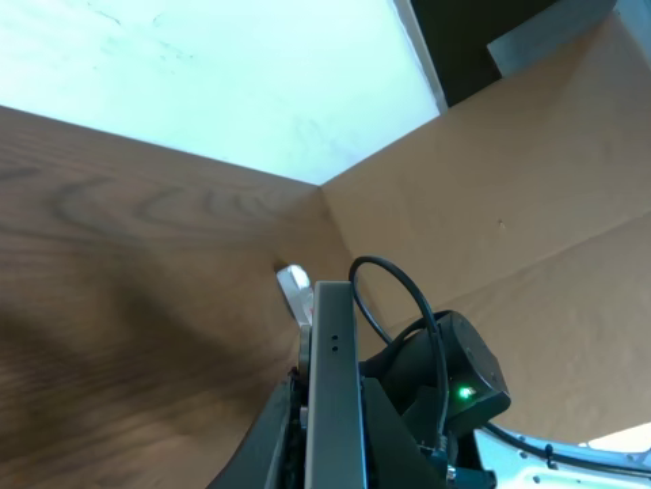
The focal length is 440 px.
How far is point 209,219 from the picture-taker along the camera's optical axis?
2.116 feet

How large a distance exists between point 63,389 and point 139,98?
318mm

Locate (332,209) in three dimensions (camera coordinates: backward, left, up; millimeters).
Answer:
(-1172, -21, 92)

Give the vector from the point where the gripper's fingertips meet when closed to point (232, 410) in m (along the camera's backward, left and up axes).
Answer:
(-0.405, 0.107, -0.154)

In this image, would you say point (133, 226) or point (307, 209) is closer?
point (133, 226)

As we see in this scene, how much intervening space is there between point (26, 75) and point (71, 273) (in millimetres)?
181

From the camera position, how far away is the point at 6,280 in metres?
0.347

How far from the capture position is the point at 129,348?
0.418m

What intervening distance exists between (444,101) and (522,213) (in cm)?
31.4

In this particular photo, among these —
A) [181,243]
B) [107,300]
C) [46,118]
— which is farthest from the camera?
[181,243]

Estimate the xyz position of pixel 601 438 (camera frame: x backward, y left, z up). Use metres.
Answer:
(-0.924, -0.599, -0.420)

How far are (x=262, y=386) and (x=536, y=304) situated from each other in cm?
69.8

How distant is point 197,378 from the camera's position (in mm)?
477

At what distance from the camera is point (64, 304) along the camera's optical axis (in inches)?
14.98

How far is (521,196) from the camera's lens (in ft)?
3.259

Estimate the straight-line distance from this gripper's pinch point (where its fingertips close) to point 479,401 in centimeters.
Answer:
20.5

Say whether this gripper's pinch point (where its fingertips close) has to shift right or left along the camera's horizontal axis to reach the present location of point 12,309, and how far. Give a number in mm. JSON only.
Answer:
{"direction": "left", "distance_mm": 241}

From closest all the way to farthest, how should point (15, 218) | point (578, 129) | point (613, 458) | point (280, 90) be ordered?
1. point (613, 458)
2. point (15, 218)
3. point (280, 90)
4. point (578, 129)

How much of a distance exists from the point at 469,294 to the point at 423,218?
214mm

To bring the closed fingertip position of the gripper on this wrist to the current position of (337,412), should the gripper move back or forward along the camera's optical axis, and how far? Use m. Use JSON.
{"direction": "back", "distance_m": 0.017}

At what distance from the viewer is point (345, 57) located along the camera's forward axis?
0.620 meters

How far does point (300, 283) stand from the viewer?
0.739 metres

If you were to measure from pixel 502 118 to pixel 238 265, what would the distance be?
718mm

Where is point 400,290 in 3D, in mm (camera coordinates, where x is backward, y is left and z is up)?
(-1092, -188, -113)

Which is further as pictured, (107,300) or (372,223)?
(372,223)

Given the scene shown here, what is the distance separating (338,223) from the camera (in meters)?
1.165

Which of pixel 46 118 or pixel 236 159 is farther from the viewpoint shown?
pixel 236 159
